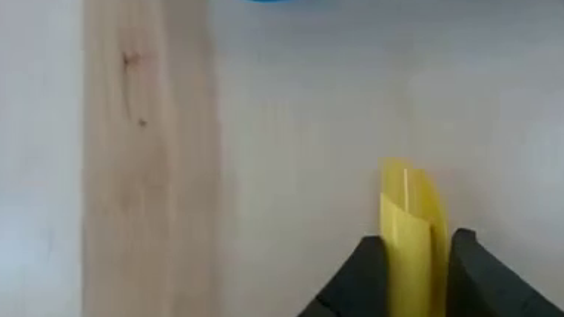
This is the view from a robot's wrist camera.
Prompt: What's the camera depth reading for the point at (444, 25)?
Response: 10.7 centimeters

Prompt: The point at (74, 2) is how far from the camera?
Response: 12.7 centimeters

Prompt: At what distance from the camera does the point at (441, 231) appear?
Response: 9.5 centimeters

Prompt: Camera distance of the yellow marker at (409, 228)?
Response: 9.2 centimeters

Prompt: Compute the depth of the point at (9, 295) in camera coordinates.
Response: 11.7 centimeters

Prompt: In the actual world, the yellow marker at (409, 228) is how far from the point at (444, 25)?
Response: 4.8 centimeters

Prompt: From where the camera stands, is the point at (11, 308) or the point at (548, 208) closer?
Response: the point at (548, 208)

